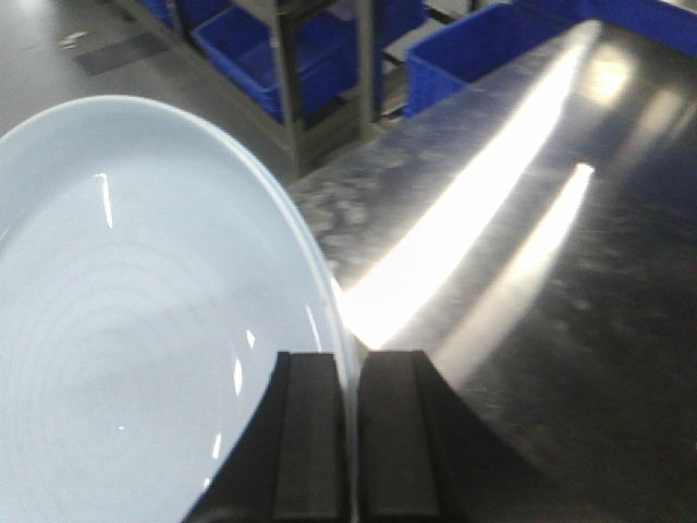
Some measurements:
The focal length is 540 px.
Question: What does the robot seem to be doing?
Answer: It seems to be gripping a dish by its rim.

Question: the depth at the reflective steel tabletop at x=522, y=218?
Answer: 17.4 inches

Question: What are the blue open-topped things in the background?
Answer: They look like plastic storage bins.

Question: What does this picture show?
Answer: A gripper with dark fingers is at the rim of a pale, shiny round dish above a dark, glossy surface, with blue bins and a metal frame in the background.

